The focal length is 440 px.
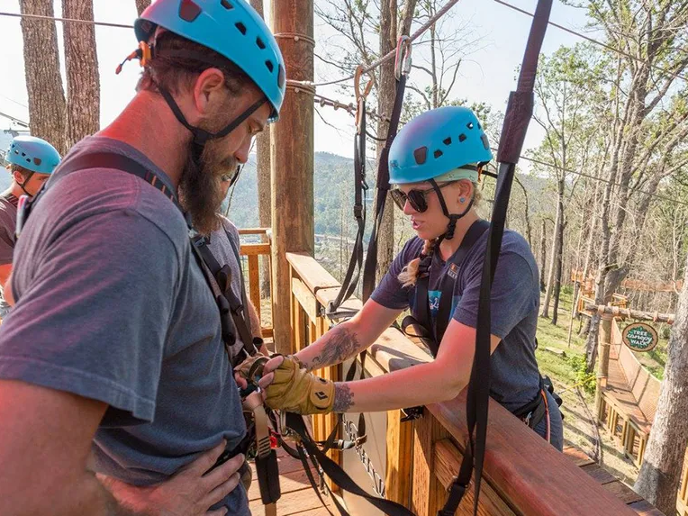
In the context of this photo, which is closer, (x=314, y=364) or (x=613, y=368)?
(x=314, y=364)

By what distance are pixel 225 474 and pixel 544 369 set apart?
854 inches

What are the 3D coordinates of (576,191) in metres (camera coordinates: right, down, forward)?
(16.65, -4.76, 30.25)

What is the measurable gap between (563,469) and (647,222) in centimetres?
3494

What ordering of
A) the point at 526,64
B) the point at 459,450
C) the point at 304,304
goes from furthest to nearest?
the point at 304,304, the point at 459,450, the point at 526,64

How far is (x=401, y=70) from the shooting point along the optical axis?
225cm

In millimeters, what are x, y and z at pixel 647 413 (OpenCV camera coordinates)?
(10783, 5538, 14913)

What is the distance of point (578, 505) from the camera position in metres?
0.95

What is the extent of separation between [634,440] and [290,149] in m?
16.9

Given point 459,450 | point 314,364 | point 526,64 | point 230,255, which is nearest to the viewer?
point 526,64

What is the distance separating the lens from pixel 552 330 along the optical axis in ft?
91.2

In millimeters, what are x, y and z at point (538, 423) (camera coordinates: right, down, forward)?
(924, 783, 2013)

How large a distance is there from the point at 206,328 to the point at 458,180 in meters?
1.33

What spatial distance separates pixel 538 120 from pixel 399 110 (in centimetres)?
2687

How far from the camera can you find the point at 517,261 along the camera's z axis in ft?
5.21

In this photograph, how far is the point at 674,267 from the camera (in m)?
25.4

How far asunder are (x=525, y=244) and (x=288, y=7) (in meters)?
2.59

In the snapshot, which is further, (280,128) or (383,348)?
(280,128)

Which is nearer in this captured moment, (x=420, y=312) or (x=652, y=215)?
(x=420, y=312)

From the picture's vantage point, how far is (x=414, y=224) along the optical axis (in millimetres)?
2004

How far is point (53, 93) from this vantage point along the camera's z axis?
7717 millimetres

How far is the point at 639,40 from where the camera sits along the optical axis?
1497 cm

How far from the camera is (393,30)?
948 centimetres
